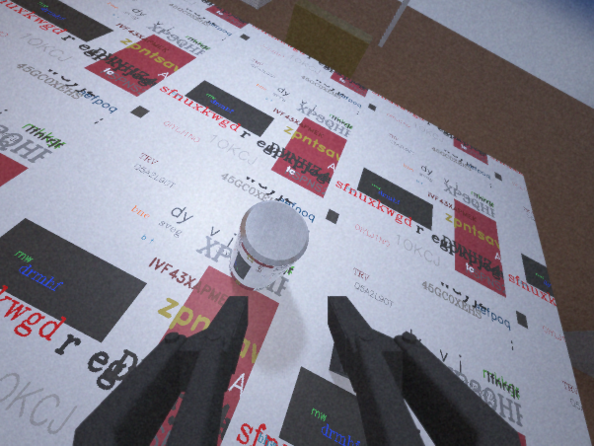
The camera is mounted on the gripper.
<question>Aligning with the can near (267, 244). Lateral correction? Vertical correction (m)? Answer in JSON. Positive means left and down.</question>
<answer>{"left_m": 0.016, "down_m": -0.017}</answer>
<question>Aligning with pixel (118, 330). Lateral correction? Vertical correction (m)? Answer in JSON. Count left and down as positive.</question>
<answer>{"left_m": 0.174, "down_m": 0.081}</answer>
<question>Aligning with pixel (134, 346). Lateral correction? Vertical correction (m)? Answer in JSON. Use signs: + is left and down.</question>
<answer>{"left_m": 0.156, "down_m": 0.097}</answer>
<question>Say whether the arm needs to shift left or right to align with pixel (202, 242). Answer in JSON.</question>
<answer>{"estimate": "left"}</answer>
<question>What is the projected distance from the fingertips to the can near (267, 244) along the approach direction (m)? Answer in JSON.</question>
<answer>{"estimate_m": 0.084}</answer>
